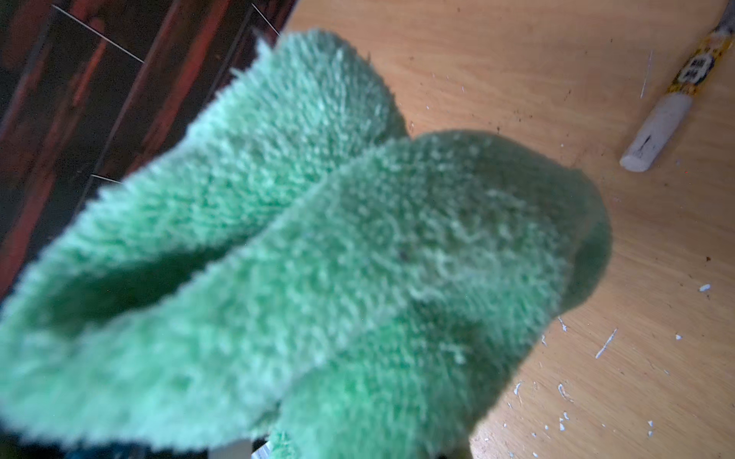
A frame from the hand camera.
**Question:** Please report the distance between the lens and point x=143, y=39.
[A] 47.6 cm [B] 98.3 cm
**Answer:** A

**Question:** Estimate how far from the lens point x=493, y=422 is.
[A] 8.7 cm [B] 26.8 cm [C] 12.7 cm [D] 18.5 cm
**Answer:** B

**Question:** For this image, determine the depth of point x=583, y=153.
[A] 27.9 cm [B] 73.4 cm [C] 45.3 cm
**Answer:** A

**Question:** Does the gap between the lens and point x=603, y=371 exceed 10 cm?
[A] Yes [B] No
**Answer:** A

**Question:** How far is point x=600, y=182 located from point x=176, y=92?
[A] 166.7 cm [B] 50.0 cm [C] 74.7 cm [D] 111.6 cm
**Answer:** C

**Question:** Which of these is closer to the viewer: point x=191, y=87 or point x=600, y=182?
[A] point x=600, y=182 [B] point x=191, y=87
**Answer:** A

